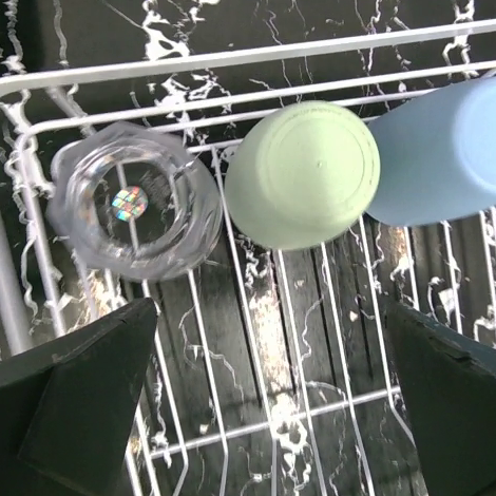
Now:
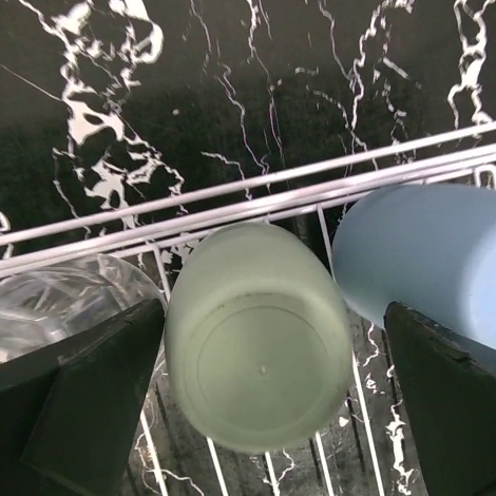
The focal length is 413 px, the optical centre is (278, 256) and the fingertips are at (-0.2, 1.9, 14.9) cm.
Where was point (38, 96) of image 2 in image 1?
[123, 23]
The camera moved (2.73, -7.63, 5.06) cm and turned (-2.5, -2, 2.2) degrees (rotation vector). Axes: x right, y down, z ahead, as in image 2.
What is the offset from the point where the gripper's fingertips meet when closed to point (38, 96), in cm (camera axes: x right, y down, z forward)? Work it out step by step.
Match in image 1: (123, 23)
Lens distortion: small
Corrected for the turn = (123, 23) rotated by (2.5, 2, -2.2) degrees = (126, 8)
Shift in x = 126 − 38 = 88 px
Pixels from centre = 126 − 278 = -152 px
Depth = (focal length × move right − pixels from centre × move ahead) ÷ shift = (413 × 2.73 − (-152) × 5.06) ÷ 88 = (1127.49 − (-769.12)) ÷ 88 = 1896.61 ÷ 88 = 21.6 cm
Right of the camera ≈ -12.7 cm
Down from the camera ≈ -8.5 cm
Offset = (right, down, depth) − fingertips = (-12.7, -8.5, 21.6) − (-0.2, 1.9, 14.9) = (-12.5, -10.4, 6.7) cm
Between the fingers? no
